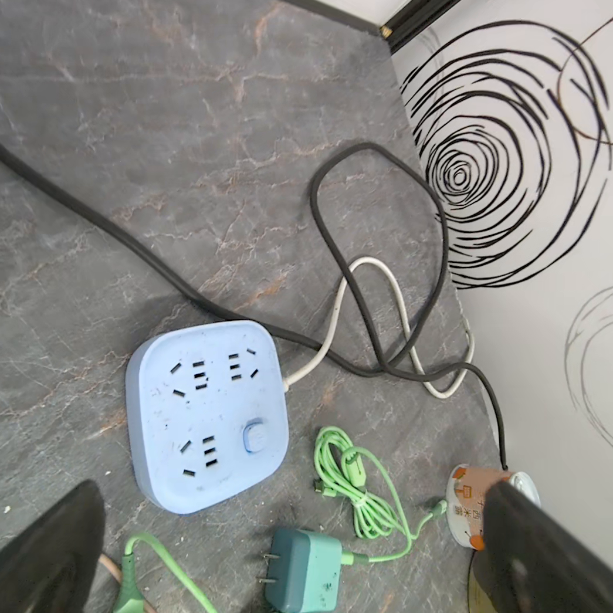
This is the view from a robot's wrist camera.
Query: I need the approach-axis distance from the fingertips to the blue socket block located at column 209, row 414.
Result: 4.5 inches
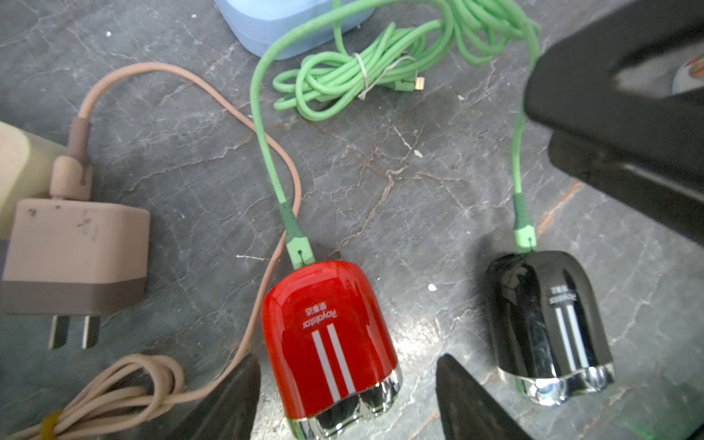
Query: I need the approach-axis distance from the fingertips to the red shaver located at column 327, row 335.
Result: 0.5 inches
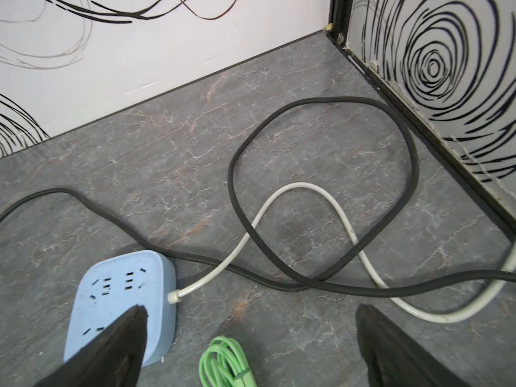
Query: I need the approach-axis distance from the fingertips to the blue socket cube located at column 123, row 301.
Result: 3.2 inches
